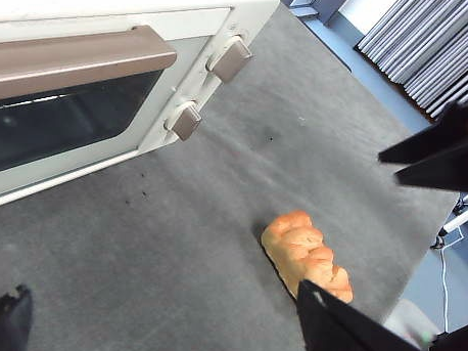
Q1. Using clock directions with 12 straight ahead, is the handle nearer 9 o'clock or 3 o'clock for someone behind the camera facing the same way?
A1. 9 o'clock.

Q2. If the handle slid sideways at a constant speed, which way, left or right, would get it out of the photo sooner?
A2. Left.

